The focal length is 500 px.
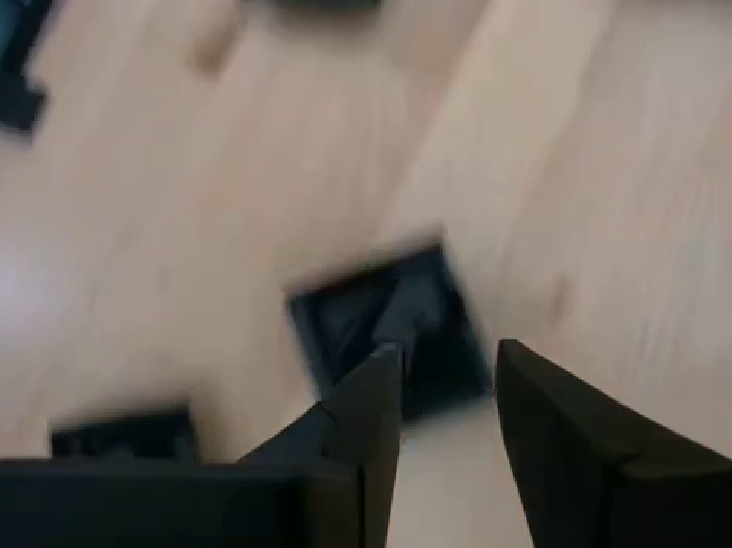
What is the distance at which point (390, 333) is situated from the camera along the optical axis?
184 millimetres

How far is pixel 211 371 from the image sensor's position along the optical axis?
0.674 feet

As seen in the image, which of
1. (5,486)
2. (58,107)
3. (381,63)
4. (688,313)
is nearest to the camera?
(5,486)

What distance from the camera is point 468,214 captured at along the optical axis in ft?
0.62

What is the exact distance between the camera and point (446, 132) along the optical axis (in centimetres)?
19.5

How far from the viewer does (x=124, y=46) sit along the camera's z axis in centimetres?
23.3

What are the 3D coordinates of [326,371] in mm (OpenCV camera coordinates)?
(-15, 37, 190)

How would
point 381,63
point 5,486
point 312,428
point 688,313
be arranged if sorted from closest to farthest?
1. point 5,486
2. point 312,428
3. point 688,313
4. point 381,63

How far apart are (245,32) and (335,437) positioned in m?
0.21

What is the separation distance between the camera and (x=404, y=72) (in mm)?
201

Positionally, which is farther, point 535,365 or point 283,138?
point 283,138

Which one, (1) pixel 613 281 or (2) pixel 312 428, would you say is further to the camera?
(1) pixel 613 281

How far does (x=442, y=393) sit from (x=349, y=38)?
0.15m

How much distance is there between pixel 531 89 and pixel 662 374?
117mm

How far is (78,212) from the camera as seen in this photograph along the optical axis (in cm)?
22.8

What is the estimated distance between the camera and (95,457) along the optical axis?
0.664ft

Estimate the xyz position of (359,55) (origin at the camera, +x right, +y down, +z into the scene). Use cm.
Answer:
(-0.2, -9.1, 20.6)

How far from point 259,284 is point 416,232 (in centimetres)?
6.8

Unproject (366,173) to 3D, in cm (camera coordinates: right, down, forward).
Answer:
(0.0, -4.1, 20.0)

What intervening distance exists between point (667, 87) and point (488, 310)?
0.11 m

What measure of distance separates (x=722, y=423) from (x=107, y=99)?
0.28 meters

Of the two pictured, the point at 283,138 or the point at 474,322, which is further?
the point at 283,138

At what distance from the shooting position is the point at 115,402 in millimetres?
214
